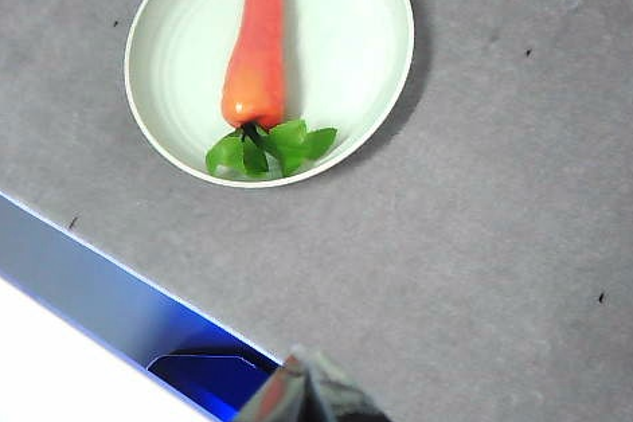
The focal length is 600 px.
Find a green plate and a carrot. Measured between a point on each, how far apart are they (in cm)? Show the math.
Green plate: at (339, 53), depth ≈ 42.0 cm
Carrot: at (254, 45), depth ≈ 39.9 cm
Difference in the image plane ≈ 5.7 cm
Depth difference = 42.0 - 39.9 = 2.1 cm
Straight-line distance = sqrt(difference in the image plane^2 + depth difference^2) = sqrt(5.7^2 + 2.1^2) = 6.1 cm
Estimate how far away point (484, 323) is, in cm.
35.9
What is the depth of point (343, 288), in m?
0.38
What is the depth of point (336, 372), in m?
0.12
